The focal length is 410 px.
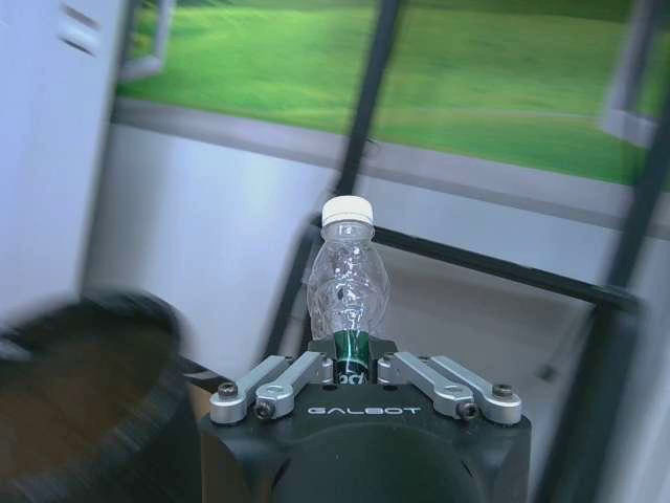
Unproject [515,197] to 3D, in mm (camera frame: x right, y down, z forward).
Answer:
(384, -119, 842)

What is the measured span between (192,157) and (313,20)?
0.50m

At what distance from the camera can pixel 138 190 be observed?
1278mm

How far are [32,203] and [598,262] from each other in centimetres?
117.6

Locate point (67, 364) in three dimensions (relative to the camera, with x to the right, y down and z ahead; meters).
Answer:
(-0.298, 0.124, 0.463)

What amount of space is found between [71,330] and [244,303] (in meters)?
0.66

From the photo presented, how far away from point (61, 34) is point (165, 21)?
0.44 m

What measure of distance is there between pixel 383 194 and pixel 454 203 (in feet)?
0.54

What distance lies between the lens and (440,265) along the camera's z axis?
2.959 ft

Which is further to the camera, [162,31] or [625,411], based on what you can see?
[162,31]

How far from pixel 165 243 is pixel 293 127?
533 millimetres

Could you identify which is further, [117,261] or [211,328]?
[117,261]

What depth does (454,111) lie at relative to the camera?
0.89 metres

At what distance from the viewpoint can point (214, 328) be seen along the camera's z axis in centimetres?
117.1

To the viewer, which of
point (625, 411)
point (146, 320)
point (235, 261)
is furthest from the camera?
point (235, 261)

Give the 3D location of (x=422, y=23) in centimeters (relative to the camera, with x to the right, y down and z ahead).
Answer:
(20.7, -51.7, 90.8)

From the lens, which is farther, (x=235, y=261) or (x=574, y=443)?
(x=235, y=261)

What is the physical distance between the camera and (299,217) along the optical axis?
1.05 meters

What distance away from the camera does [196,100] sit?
1.18m

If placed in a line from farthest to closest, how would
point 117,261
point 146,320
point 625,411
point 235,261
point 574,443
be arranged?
point 117,261 → point 235,261 → point 574,443 → point 625,411 → point 146,320

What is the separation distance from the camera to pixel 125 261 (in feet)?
4.31

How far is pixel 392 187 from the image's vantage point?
951mm

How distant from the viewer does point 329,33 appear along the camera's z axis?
3.288 feet
